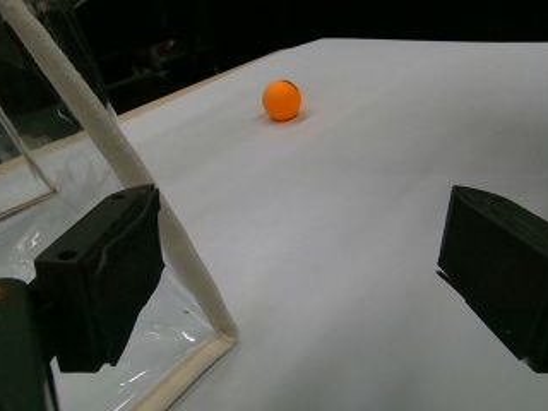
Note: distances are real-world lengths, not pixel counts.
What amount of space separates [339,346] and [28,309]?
0.442 feet

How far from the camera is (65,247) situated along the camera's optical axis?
2.83 inches

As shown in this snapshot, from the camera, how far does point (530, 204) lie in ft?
0.75

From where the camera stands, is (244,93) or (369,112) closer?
(369,112)

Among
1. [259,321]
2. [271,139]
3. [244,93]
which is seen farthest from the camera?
[244,93]

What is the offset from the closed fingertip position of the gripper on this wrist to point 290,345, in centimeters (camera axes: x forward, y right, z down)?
(6.0, -0.3, 6.3)

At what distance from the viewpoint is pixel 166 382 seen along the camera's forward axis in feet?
0.52

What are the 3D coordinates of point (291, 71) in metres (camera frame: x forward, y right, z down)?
(0.542, 0.026, -0.196)

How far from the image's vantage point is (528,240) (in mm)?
72

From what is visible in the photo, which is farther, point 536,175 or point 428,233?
point 536,175

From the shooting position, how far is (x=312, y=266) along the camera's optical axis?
0.694 ft

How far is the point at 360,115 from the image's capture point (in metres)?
0.38

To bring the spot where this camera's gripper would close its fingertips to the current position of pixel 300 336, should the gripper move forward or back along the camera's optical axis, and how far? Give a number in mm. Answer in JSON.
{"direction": "forward", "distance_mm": 63}

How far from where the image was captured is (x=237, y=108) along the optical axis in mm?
441

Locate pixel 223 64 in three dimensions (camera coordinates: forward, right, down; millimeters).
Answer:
(1876, -255, -714)

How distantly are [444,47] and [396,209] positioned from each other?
1.379ft

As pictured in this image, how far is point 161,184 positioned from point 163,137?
0.337 ft

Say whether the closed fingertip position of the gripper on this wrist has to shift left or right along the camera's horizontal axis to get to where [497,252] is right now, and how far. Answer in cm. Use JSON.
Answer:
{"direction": "right", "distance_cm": 3.7}

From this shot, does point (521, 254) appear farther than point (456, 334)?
No

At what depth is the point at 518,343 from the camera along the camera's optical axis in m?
0.08

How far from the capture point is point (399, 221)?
233 mm

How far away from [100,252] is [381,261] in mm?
166

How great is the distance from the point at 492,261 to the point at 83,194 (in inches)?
12.52

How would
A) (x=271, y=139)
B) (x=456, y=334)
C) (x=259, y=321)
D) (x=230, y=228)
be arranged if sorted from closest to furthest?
(x=456, y=334) < (x=259, y=321) < (x=230, y=228) < (x=271, y=139)

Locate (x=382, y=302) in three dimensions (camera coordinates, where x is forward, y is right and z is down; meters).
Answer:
(0.184, 0.054, 0.048)

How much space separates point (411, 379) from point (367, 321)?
33 mm

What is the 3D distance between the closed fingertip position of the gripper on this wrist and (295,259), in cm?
11.0
